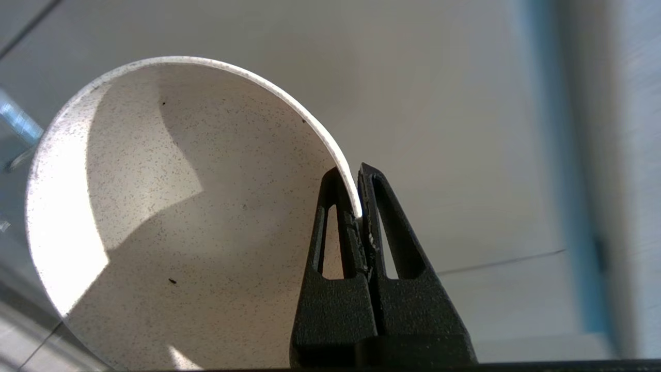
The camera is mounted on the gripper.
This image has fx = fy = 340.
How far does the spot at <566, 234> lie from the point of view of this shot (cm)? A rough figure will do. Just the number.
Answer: 26
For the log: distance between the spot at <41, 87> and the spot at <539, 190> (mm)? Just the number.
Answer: 378
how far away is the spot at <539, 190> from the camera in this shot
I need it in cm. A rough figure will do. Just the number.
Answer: 24
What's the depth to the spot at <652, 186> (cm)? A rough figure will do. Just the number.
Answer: 20
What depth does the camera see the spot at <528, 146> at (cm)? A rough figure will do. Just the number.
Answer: 22
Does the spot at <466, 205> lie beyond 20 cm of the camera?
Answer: Yes.
